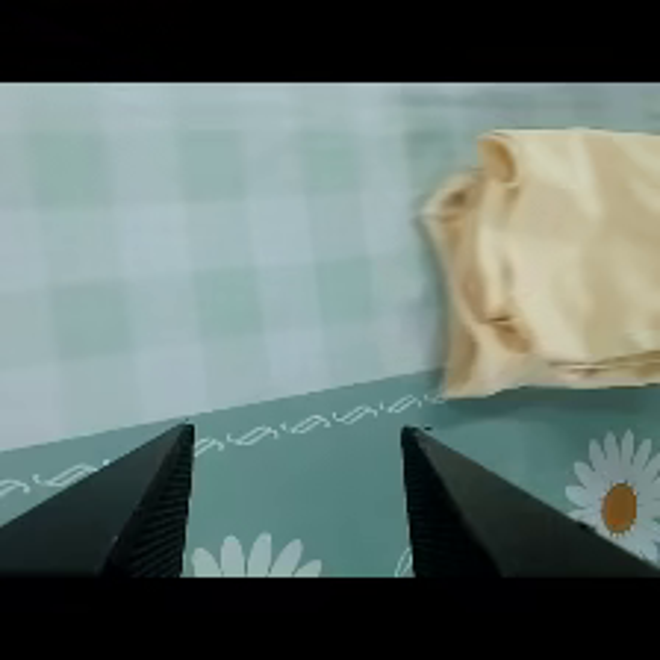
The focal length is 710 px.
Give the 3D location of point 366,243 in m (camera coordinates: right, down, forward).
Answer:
(0.037, -0.061, 0.436)

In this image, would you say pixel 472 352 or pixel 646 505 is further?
pixel 646 505

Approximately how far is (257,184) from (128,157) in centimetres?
7.4

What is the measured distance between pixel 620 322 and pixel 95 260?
0.319 metres

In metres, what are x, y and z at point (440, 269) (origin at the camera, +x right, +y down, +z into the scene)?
(0.087, -0.047, 0.462)

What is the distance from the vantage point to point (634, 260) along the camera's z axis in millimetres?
453

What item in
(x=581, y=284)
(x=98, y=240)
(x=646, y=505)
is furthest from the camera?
(x=646, y=505)

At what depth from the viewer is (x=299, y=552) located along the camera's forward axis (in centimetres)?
41.3

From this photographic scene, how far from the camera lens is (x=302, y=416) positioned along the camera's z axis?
0.415 metres

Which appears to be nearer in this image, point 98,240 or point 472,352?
point 98,240

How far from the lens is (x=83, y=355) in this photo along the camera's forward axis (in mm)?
358

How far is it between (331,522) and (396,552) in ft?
0.172

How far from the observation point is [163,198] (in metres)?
0.378

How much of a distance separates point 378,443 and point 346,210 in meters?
0.145

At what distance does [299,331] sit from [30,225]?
6.13 inches

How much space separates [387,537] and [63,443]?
0.206 m

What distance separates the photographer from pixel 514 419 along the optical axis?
49.2 cm

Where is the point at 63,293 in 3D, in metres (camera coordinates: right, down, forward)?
(-0.122, -0.024, 0.354)

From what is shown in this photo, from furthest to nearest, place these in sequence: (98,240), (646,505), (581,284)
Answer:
(646,505) → (581,284) → (98,240)

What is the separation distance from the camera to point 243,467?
0.397m

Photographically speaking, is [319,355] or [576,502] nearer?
[319,355]

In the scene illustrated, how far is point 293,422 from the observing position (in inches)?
16.25

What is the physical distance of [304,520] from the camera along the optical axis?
41.5cm
